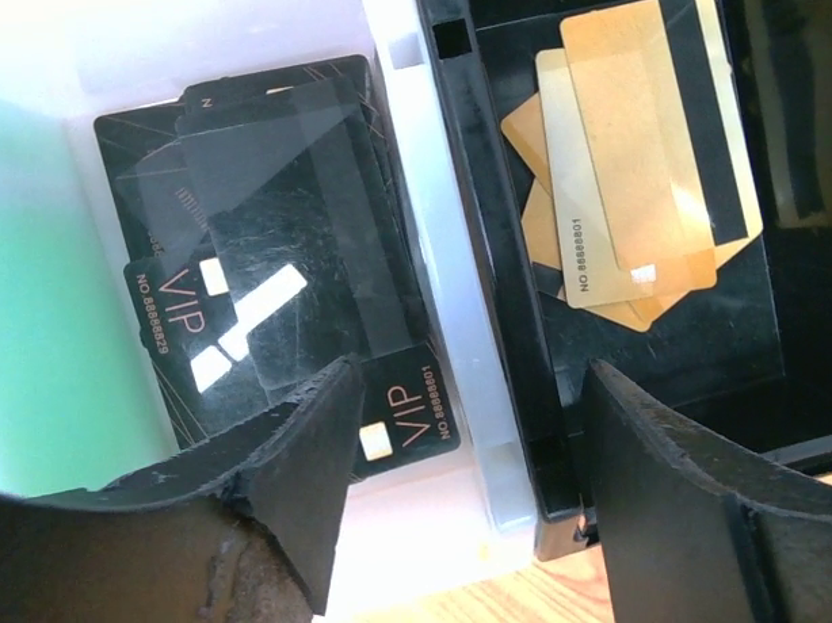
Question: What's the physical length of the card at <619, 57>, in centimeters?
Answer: approximately 8 centimetres

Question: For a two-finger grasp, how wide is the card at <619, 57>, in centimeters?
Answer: approximately 3 centimetres

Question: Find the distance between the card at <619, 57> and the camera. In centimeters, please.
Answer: approximately 19 centimetres

